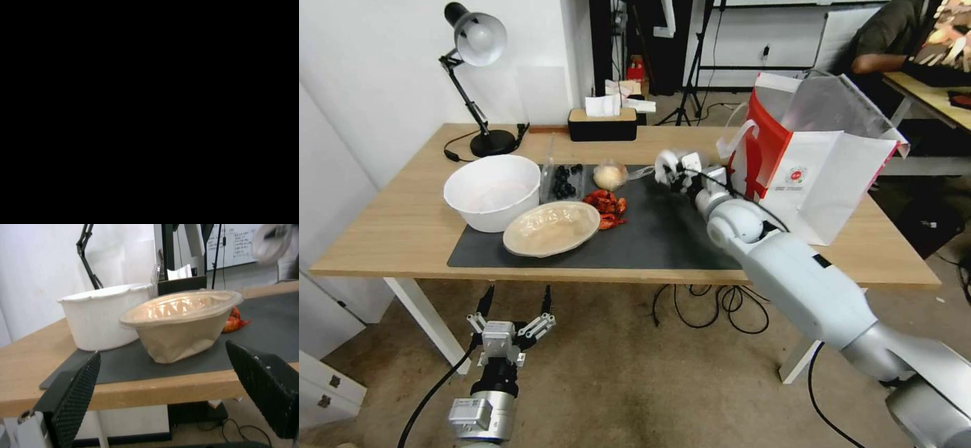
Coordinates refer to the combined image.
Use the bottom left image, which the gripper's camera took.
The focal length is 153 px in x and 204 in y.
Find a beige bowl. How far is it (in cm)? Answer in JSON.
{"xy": [178, 320], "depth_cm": 18.4}
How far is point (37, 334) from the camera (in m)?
0.538
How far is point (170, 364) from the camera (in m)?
0.244
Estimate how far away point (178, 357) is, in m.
0.239
